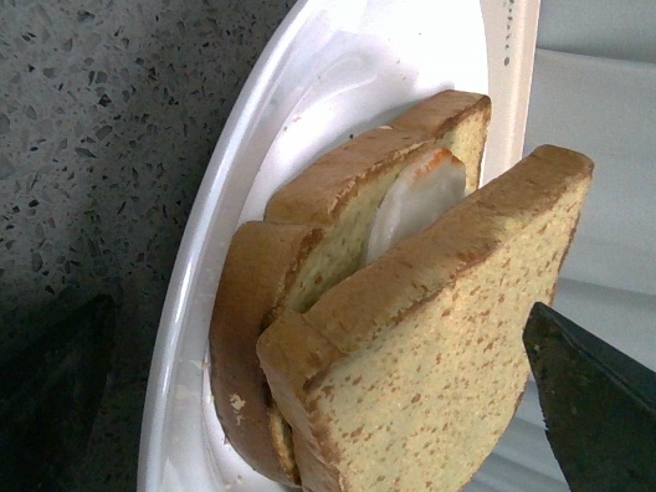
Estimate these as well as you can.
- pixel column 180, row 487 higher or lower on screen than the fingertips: lower
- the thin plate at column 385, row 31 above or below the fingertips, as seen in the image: above
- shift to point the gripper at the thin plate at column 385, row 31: 24 millimeters right and 47 millimeters up
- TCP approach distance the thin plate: 73 millimeters
